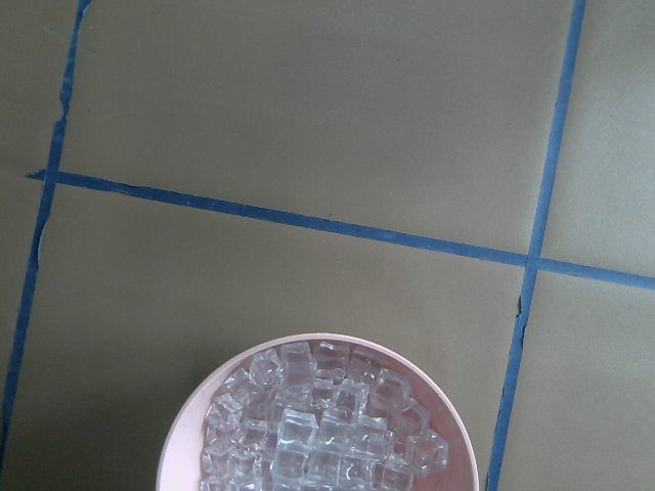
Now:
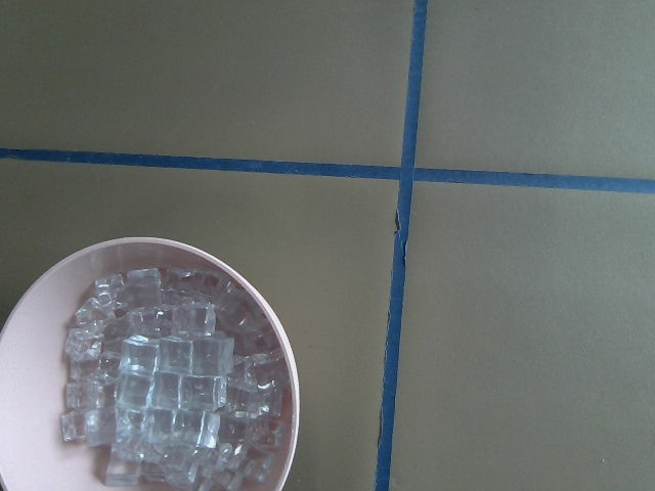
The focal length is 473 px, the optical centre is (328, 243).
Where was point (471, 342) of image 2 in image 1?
[572, 419]
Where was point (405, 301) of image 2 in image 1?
[520, 379]
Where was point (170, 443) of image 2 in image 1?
out of view
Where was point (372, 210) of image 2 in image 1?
[497, 292]
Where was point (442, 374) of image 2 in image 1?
[544, 446]
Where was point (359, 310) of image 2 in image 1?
[477, 384]
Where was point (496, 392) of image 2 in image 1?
[588, 462]
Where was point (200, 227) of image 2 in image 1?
[327, 291]
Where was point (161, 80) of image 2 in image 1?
[296, 134]
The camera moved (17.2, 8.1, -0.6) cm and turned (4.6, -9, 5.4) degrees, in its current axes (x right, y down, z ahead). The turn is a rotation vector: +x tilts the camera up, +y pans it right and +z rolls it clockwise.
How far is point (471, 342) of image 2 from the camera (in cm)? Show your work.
In image 1: (572, 419)
Lens distortion: small
Corrected for the turn = (572, 419) rotated by (-4.6, 9, -5.4) degrees = (707, 454)
Shift in x = 707 − 471 = 236 px
Pixels from centre = 707 − 328 = 379 px
Depth = (focal length × move right − pixels from centre × move ahead) ÷ shift = (473 × 17.2 − 379 × (-0.6)) ÷ 236 = (8135.6 − (-227.4)) ÷ 236 = 8363 ÷ 236 = 35.4 cm
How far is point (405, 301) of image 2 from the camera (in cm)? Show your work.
In image 1: (520, 379)
Lens distortion: small
Corrected for the turn = (520, 379) rotated by (-4.6, 9, -5.4) degrees = (636, 410)
Shift in x = 636 − 405 = 231 px
Pixels from centre = 636 − 328 = 308 px
Depth = (focal length × move right − pixels from centre × move ahead) ÷ shift = (473 × 17.2 − 308 × (-0.6)) ÷ 231 = (8135.6 − (-184.8)) ÷ 231 = 8320.4 ÷ 231 = 36.0 cm
